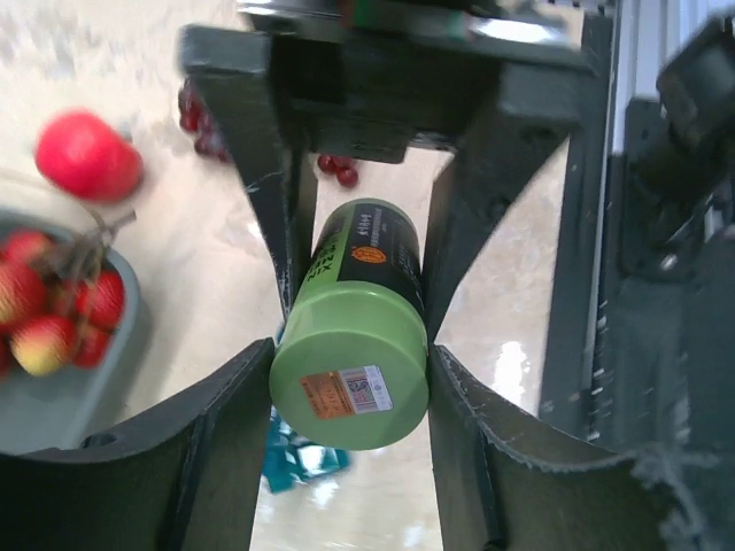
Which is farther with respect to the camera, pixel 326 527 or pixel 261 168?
pixel 326 527

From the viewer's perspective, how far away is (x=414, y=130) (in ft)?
0.501

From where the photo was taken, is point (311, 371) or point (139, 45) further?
point (139, 45)

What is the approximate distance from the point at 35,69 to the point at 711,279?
0.711 metres

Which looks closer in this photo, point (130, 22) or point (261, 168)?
point (261, 168)

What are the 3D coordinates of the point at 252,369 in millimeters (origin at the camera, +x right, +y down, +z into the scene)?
(-31, 23, 113)

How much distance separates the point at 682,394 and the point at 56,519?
1.321 ft

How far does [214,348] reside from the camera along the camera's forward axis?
1.191 ft

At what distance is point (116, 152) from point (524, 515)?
0.434m

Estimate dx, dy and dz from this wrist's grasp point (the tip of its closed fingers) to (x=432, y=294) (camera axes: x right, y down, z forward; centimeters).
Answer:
(3.0, -1.9, 1.9)

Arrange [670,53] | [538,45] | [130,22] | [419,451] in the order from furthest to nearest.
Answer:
[130,22] → [670,53] → [538,45] → [419,451]

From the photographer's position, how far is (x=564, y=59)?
10.2 centimetres

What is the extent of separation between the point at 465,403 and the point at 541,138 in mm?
68

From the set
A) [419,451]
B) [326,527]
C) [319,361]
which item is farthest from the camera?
[326,527]

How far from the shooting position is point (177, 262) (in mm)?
395

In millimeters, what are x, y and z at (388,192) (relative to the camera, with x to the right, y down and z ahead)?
(13, -81, 419)

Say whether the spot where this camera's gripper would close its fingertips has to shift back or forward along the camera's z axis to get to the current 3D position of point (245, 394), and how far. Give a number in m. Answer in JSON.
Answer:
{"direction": "back", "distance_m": 0.046}

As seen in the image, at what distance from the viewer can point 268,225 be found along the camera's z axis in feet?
0.501

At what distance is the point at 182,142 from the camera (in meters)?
0.448

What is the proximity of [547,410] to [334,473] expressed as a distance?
16.7 cm

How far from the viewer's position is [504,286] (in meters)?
0.380

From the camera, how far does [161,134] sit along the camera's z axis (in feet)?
1.485

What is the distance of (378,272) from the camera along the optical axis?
0.153m

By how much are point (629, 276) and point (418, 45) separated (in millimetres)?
343

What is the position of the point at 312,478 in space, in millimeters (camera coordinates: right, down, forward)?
(-42, 136, 305)

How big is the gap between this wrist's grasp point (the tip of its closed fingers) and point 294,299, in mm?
38

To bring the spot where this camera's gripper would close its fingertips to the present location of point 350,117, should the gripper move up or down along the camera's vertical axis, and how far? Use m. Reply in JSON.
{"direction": "up", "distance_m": 0.079}
